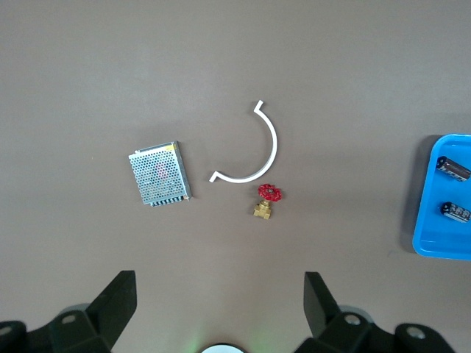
Query: How much is the width of the perforated metal box at (157, 165), in centimetres? Leave out the unit.
Result: 10.3
Query: Where along the depth axis is the dark electrolytic capacitor at (445, 165), counting from the camera, in centimetres? Leave out the unit.
Result: 55.8
Query: Give me the depth of the white curved clip at (216, 174). I need it in centimetres. Leave out the unit.
Result: 60.3
